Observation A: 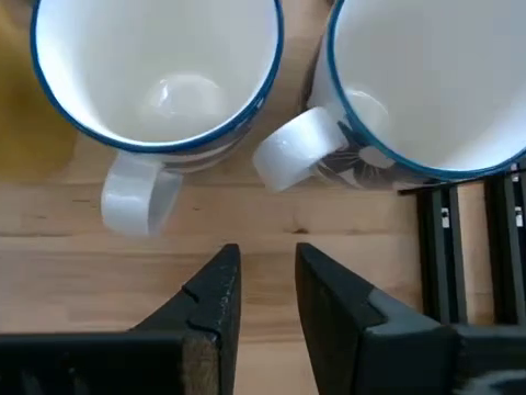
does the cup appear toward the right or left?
Left.

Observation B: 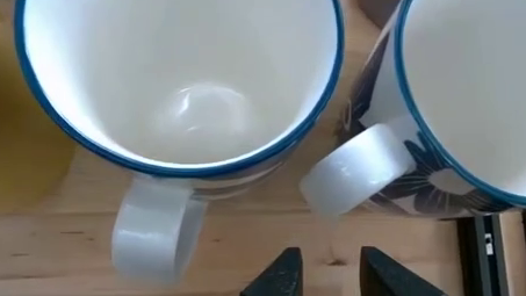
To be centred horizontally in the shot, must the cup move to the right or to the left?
Right.

